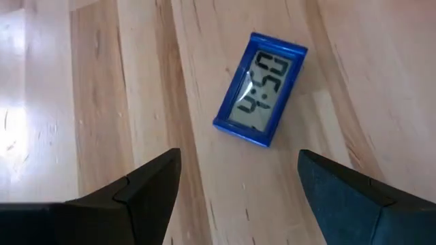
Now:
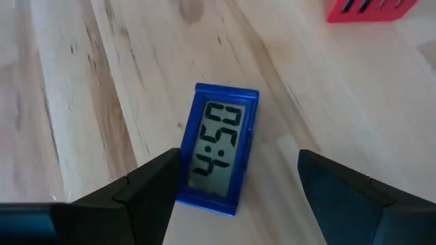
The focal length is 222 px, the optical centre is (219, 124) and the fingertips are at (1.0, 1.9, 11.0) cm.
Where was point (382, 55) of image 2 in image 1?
out of view
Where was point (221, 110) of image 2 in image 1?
[270, 60]
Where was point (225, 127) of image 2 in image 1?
[271, 75]
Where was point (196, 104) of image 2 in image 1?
[248, 51]
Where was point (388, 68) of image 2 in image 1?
out of view
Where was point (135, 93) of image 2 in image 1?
[192, 37]
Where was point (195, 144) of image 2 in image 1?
[242, 86]
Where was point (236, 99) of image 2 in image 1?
[285, 52]
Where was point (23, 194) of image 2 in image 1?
[98, 109]
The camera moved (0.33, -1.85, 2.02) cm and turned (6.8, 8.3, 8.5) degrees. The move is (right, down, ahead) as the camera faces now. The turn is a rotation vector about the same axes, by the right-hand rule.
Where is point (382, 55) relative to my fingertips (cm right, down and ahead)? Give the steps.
Same point in image 1: out of view, so can't triangulate
Estimated depth ≈ 13.5 cm
Right of the camera ≈ 10.1 cm
Down from the camera ≈ -4.3 cm
From the fingertips = (right, down, depth) − fingertips = (10.1, -4.3, 13.5) − (1.0, 1.9, 11.0) = (9.1, -6.2, 2.5) cm
Between the fingers? no
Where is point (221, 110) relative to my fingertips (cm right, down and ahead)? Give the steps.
Same point in image 1: (270, 60)
Lens distortion: small
With the camera's turn undone = (270, 60) rotated by (-6.8, -8.3, -8.5) degrees = (229, 84)
Parallax in y = 84 − 110 = -26 px
Pixels from centre = 84 − 124 = -40 px
Depth = (focal length × move down − pixels from centre × move ahead) / parallax = (222 × (-1.85) − (-40) × 2.02) / (-26) = (-410.7 − (-80.8)) / (-26) = -329.9 / (-26) = 12.7 cm
Right of the camera = (x − centre x) × depth / focal length = (221 − 219) × 12.7 / 222 = 0.1 cm
Down from the camera = (y − centre y) × depth / focal length = (110 − 124) × 12.7 / 222 = -0.8 cm
From the fingertips = (right, down, depth) − fingertips = (0.1, -0.8, 12.7) − (1.0, 1.9, 11.0) = (-0.9, -2.7, 1.7) cm
Between the fingers? no
